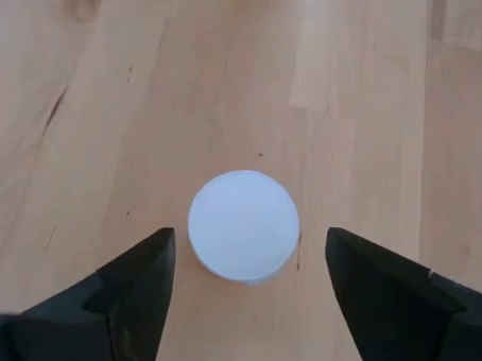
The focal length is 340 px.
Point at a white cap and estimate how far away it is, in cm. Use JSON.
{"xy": [243, 218], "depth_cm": 13.5}
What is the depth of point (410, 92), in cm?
23.9
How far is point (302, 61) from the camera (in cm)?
23.9
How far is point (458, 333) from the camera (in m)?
0.055
